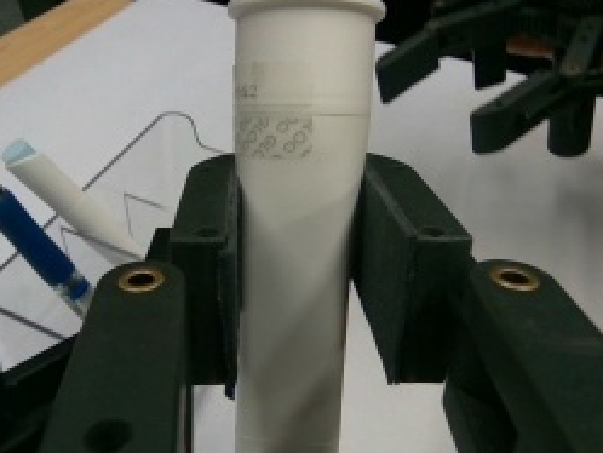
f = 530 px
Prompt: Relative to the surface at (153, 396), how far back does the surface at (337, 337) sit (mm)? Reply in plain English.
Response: Just about 53 millimeters.

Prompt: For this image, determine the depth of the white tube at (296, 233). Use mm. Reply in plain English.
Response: 101 millimeters, roughly.

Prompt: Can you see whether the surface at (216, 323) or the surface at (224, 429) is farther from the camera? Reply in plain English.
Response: The surface at (224, 429) is further away.

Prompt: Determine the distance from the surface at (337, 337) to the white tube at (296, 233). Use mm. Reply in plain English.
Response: I'd say 23 millimeters.

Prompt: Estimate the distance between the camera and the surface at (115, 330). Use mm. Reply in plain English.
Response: 64 millimeters or so.

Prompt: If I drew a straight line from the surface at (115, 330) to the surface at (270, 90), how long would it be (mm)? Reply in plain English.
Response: 53 millimeters or so.

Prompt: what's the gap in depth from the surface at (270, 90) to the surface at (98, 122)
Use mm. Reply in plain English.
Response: Around 311 millimeters deeper.

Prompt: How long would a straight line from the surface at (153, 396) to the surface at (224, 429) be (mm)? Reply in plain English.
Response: About 210 millimeters, straight-line.

